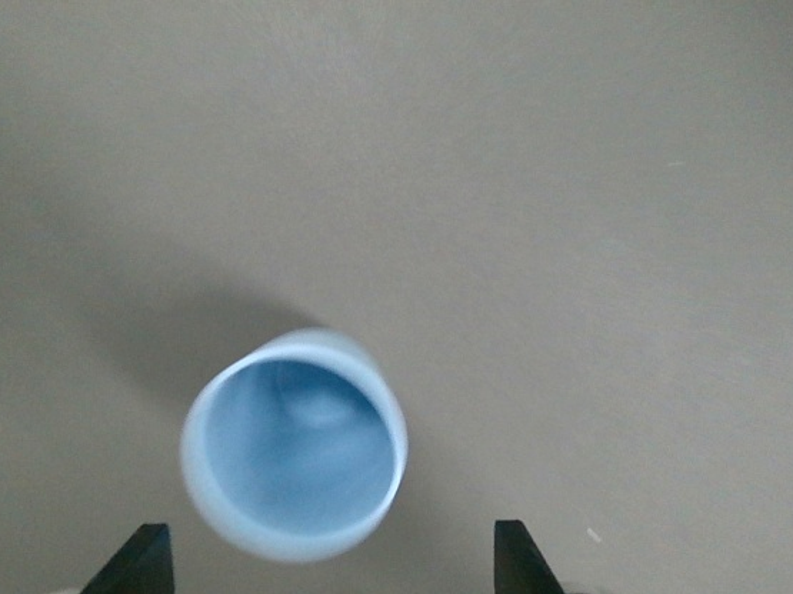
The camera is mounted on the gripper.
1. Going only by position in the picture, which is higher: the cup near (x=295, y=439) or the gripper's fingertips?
the cup near (x=295, y=439)
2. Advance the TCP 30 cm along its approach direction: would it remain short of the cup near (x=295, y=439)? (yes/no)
no
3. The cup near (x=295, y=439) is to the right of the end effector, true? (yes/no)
no
